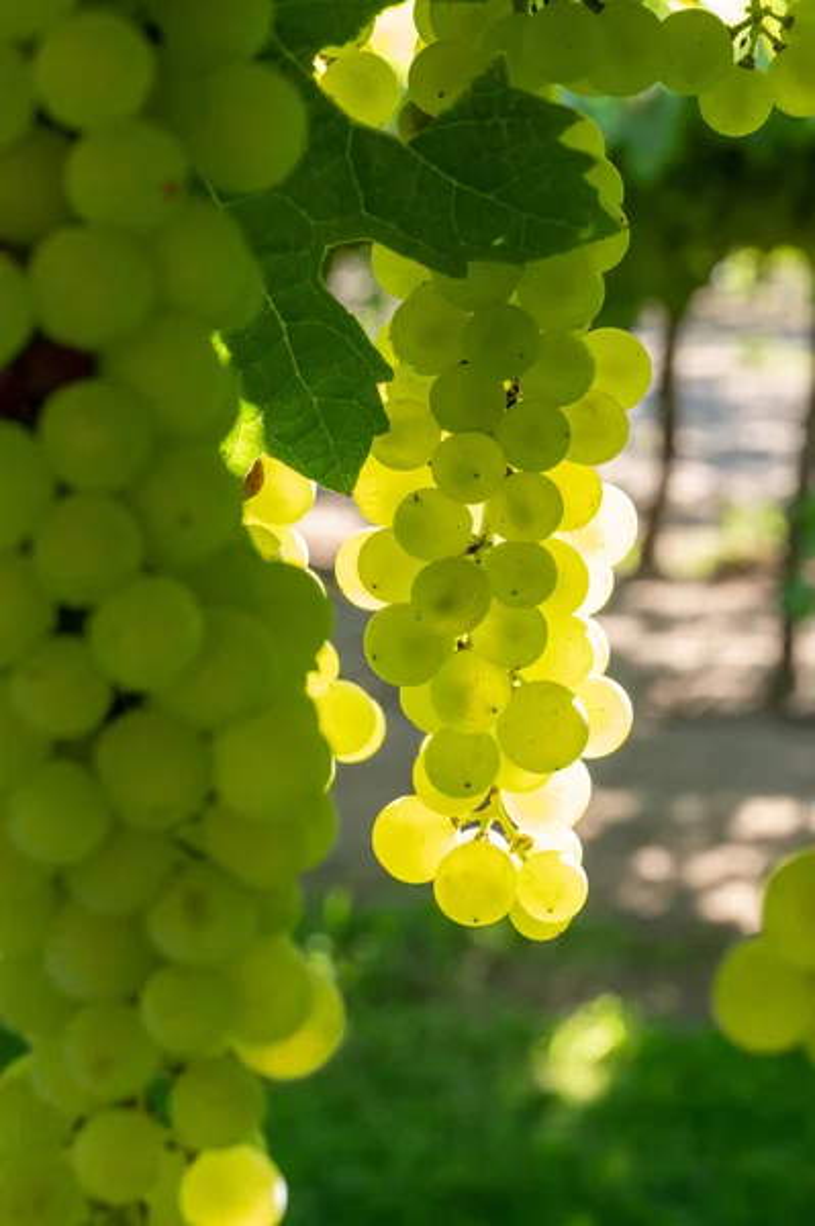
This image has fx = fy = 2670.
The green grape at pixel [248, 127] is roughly 1.6 cm across.
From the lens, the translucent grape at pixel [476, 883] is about 43.9 cm away.
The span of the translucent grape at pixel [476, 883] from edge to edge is 1.4 cm.
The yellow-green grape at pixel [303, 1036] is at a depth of 34.0 cm.
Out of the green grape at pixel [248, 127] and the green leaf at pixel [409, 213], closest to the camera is the green grape.
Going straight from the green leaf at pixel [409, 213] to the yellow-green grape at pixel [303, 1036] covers 13.3 cm.
